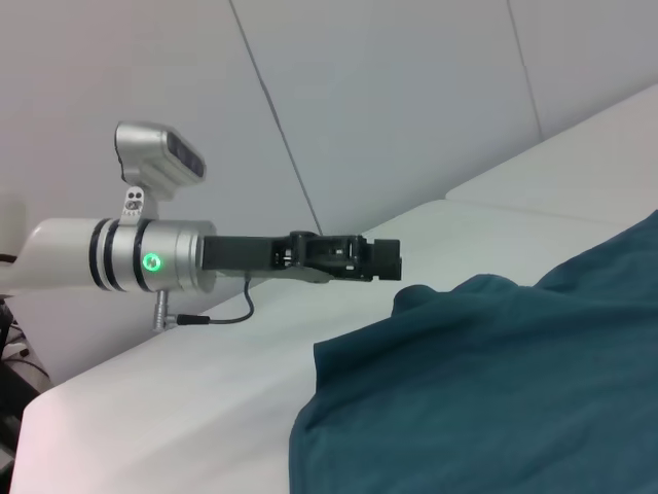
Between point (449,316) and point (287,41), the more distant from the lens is point (287,41).
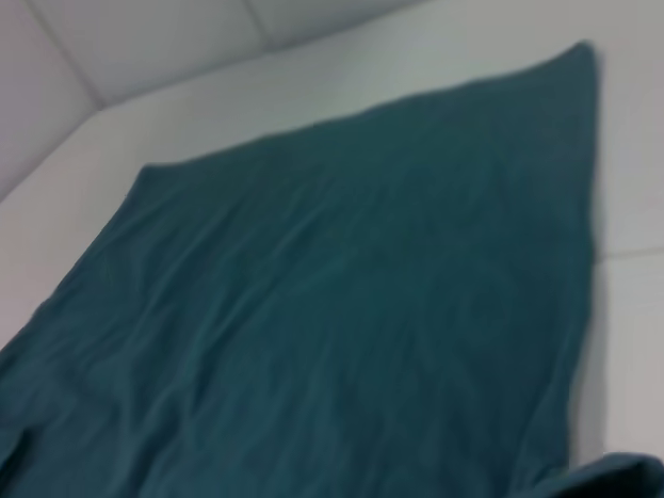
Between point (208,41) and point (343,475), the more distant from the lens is point (208,41).
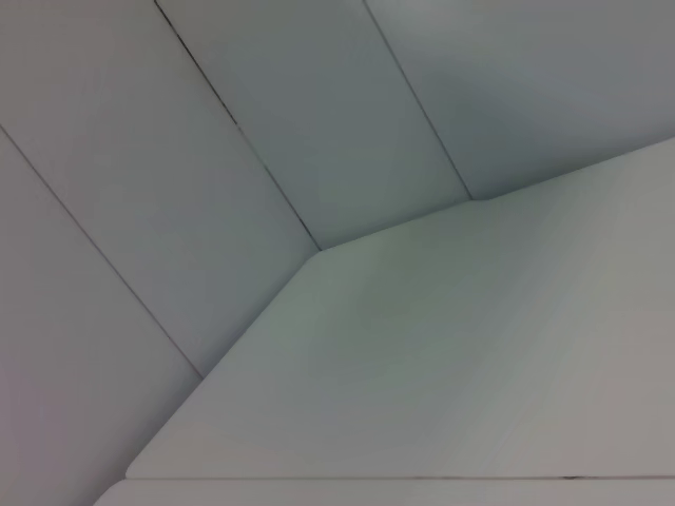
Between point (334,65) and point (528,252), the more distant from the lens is point (334,65).
